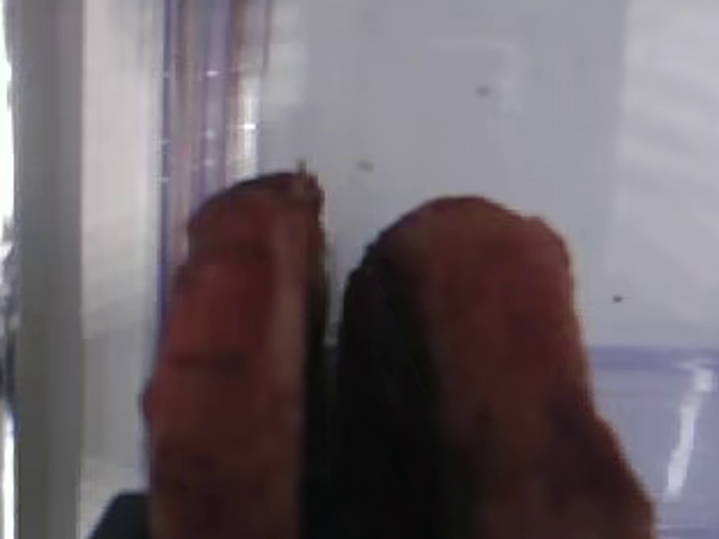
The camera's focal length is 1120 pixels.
Operator: Guess how far pixel [344, 208] is from the lens.
A) 3.6 centimeters
B) 17.4 centimeters
C) 8.0 centimeters
D) 38.2 centimeters
Robot: B) 17.4 centimeters
Operator: Need depth of pixel [515, 293] from the camera.
A) 10.8 centimeters
B) 5.1 centimeters
Robot: A) 10.8 centimeters
Operator: When you look at this photo, can you tell me which of the two, pixel [480, 424] or pixel [685, 21], is positioned farther away from the camera that took it?
A) pixel [480, 424]
B) pixel [685, 21]
Robot: B) pixel [685, 21]
Operator: How far from the camera would you say pixel [372, 339] is?
A) 18.4 centimeters
B) 12.8 centimeters
Robot: B) 12.8 centimeters
Operator: Who's closer to the camera, pixel [505, 86] or pixel [353, 537]?
A) pixel [353, 537]
B) pixel [505, 86]
Robot: A) pixel [353, 537]
